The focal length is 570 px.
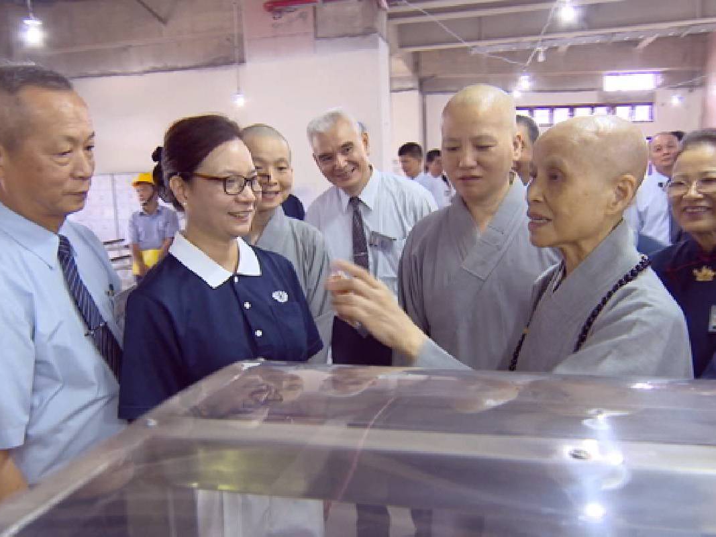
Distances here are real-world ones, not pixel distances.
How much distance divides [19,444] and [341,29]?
19.7 feet

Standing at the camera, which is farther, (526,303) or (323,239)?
(323,239)

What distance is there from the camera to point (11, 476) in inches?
40.3

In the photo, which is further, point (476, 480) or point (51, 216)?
point (51, 216)

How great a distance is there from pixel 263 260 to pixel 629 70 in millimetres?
10739

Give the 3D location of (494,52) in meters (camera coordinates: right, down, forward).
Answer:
(2.10, -3.32, 8.87)

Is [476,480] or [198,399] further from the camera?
[198,399]

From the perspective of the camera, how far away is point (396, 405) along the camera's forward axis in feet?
2.27

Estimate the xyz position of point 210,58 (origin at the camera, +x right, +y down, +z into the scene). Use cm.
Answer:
(-196, -280, 759)

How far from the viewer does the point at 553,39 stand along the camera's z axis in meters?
7.75

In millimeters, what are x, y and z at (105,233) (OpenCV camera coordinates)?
(-3793, -528, 8520)

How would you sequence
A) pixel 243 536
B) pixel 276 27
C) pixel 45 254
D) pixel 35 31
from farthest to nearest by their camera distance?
pixel 276 27
pixel 35 31
pixel 45 254
pixel 243 536

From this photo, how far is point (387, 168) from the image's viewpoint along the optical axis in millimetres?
6769

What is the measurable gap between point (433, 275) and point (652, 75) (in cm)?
1116

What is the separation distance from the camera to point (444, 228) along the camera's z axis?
162cm

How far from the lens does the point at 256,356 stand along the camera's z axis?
124 cm

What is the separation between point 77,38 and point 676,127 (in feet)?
34.3

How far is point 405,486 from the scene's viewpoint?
578 mm

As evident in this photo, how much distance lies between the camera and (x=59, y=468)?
598 mm

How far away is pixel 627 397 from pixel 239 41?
7630 mm

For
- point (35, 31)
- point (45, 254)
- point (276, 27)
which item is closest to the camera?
point (45, 254)

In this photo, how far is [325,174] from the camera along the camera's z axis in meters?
2.47

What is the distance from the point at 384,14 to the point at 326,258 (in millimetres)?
5321
